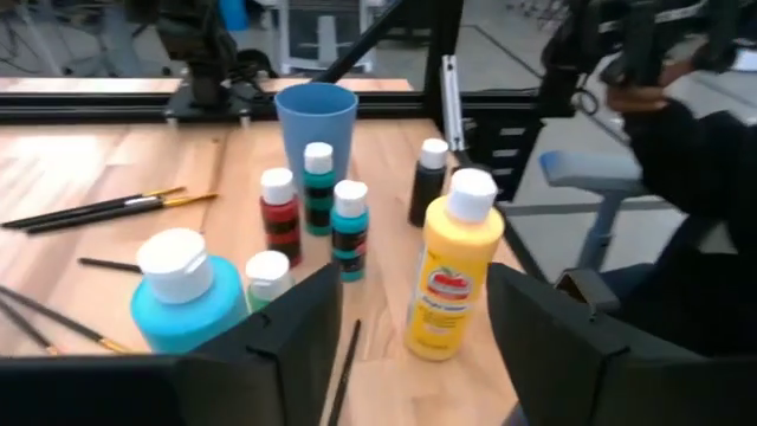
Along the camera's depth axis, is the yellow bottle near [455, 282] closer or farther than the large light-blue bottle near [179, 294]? farther
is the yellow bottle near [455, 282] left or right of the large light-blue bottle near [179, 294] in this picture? right
